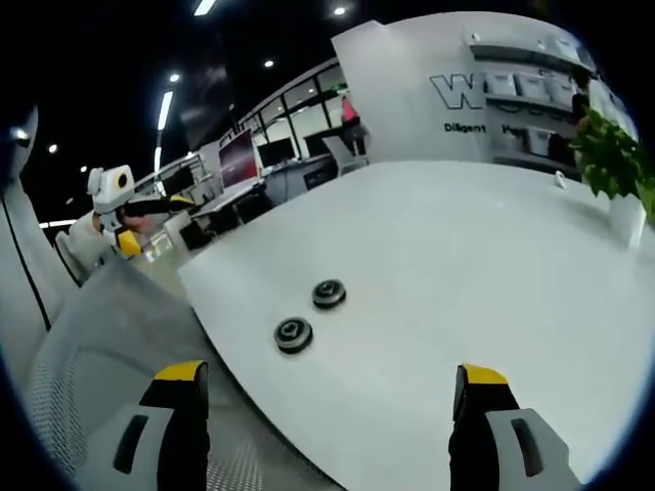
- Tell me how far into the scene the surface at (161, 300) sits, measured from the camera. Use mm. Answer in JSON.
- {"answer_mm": 301}
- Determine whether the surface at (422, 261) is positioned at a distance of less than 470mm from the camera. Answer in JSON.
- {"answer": true}
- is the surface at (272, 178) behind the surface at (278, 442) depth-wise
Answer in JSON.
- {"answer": true}
